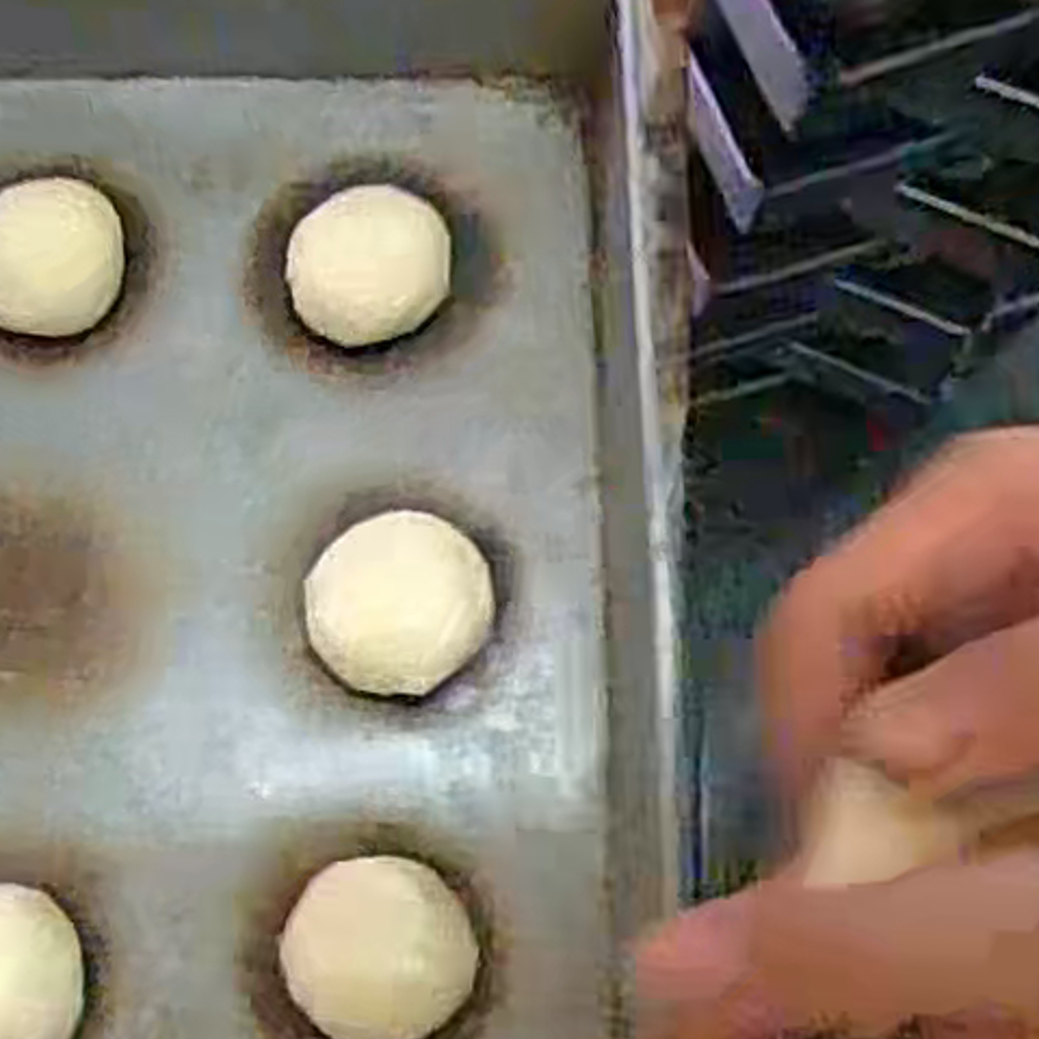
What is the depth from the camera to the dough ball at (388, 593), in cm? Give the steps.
Edge pixels: (302, 605), (496, 605)
Physical size across the view ≈ 6.2 cm
Apparent size = 496 − 302 = 194 px
Focal length ≈ 1470 px
Distance from the camera = focal length × physical size ÷ apparent size = 1470 × 6.2 ÷ 194 = 47.0 cm
